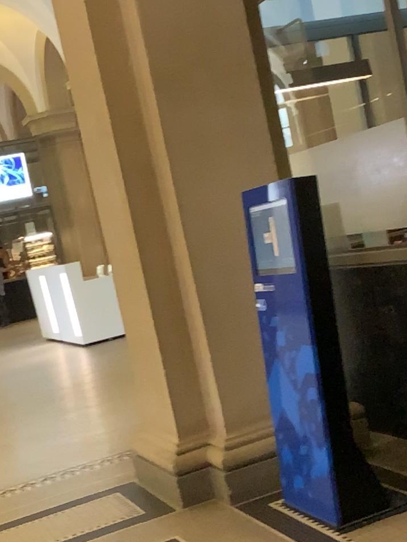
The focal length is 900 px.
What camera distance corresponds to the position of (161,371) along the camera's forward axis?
441cm

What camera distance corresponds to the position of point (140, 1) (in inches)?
165

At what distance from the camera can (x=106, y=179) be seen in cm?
445

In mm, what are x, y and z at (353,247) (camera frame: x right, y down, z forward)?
(785, -121, 4721)

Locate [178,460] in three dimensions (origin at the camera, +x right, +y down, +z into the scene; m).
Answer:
(-0.12, 0.93, 4.39)

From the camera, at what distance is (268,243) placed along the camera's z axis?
12.0 feet

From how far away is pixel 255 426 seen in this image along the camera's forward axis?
4.18m

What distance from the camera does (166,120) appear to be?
422cm

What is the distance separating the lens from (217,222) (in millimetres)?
4305

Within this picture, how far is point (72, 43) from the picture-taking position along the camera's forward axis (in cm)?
441

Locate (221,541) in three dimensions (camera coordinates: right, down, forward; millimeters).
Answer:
(75, 1108, 3664)

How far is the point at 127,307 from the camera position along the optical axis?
4508 mm
